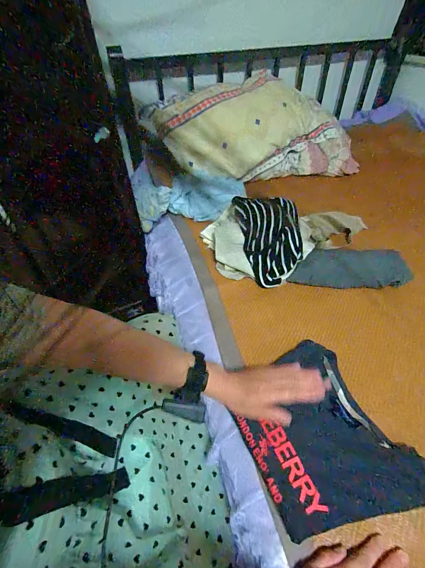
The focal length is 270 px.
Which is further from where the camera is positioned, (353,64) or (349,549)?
(353,64)

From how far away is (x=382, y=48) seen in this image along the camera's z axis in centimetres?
124.2

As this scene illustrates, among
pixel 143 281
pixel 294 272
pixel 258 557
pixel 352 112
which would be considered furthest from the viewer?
pixel 352 112

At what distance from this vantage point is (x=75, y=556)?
0.355 meters

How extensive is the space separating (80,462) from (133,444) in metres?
0.107

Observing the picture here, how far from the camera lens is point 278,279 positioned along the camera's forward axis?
0.681 m

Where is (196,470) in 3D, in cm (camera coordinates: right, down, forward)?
(-3.3, 38.5, 58.0)

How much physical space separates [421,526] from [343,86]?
1802mm

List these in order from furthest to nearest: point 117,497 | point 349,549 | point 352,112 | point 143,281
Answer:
point 352,112
point 143,281
point 117,497
point 349,549

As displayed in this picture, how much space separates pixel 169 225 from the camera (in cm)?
93.9

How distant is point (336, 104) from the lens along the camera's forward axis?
154.6cm

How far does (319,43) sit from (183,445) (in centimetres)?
162.7

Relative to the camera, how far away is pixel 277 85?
1.033 meters

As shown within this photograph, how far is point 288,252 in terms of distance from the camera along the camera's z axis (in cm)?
69.2

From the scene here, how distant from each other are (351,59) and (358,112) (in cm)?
29.4

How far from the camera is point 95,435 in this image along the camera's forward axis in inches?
19.69

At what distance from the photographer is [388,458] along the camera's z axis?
1.341ft

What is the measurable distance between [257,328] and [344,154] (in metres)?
0.910

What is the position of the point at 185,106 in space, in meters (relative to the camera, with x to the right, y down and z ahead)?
(-0.093, -0.609, 0.920)

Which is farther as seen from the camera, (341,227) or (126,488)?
(341,227)

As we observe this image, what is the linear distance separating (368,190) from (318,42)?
0.705m

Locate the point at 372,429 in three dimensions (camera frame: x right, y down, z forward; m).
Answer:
(0.247, 0.224, 0.435)

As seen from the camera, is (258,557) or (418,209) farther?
(418,209)
